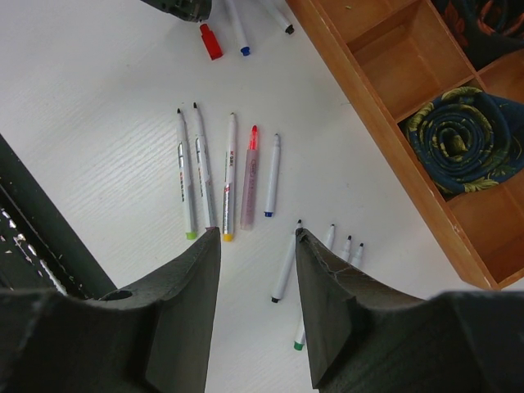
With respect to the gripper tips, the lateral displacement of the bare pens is three centimetres left.
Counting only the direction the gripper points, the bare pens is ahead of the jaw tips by fourteen centimetres.
